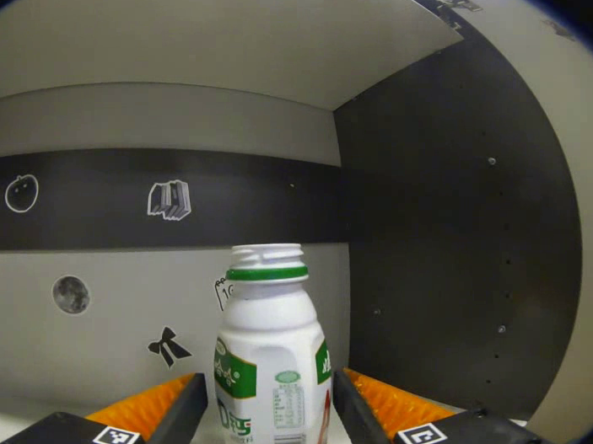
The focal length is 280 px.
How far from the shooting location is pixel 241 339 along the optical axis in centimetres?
10.4

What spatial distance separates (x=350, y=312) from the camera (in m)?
0.35

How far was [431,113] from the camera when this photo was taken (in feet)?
0.82

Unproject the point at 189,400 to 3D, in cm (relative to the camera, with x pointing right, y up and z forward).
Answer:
(-5.4, -10.6, 10.4)

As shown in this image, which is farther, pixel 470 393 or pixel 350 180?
pixel 350 180

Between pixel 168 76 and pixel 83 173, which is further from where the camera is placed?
pixel 168 76

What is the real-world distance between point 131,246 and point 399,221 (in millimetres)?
288

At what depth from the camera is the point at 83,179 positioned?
21.3 centimetres

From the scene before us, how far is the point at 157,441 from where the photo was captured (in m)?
0.06

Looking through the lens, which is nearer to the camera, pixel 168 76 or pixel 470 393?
pixel 470 393

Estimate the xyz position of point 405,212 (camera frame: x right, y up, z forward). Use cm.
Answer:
(12.2, 1.4, 28.7)

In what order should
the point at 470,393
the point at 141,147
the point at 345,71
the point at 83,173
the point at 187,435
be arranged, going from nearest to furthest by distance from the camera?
1. the point at 187,435
2. the point at 470,393
3. the point at 83,173
4. the point at 141,147
5. the point at 345,71

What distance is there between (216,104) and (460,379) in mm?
452

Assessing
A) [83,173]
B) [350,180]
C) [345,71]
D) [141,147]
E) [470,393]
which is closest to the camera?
[470,393]

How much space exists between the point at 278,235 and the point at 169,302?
149 mm

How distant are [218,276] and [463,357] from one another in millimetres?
273

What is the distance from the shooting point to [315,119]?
1.249 feet

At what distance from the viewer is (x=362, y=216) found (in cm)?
34.6

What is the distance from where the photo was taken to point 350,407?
4.02 inches

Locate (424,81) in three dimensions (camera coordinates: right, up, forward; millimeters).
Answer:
(152, 188, 249)

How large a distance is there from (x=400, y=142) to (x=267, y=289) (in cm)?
26.6

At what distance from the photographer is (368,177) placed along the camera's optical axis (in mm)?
339

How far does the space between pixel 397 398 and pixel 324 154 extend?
1.123 feet
